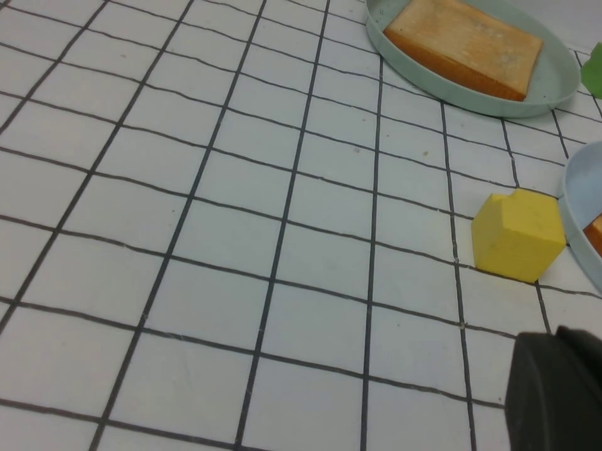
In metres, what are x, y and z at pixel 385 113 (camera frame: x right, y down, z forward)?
(0.060, -0.079, 0.399)

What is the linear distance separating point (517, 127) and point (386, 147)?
130 mm

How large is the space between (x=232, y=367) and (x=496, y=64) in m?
0.329

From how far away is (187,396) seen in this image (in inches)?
8.58

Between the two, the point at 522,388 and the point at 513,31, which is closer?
the point at 522,388

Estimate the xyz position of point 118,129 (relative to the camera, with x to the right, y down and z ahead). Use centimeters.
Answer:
(-9.8, -5.2, 31.6)

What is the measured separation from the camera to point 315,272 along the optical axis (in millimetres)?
279

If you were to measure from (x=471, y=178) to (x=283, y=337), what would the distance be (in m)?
0.191

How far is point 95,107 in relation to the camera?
32.3cm

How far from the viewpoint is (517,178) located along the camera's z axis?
0.384m

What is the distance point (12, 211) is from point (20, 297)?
48mm

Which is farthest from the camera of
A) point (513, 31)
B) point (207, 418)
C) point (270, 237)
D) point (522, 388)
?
point (513, 31)

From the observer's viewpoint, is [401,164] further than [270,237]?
Yes

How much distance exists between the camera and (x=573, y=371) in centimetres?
9.5

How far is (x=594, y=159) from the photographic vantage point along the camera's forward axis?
1.310 feet

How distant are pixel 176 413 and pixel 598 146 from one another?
34.4 centimetres

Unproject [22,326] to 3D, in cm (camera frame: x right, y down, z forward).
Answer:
(-10.5, 3.8, 22.2)

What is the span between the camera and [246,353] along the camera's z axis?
237 millimetres

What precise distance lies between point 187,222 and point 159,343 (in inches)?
2.77

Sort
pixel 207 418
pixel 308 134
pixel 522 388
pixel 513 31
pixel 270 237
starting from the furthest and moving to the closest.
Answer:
pixel 513 31
pixel 308 134
pixel 270 237
pixel 207 418
pixel 522 388

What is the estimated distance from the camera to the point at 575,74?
477 millimetres

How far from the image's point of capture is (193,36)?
405mm

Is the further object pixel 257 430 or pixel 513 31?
pixel 513 31
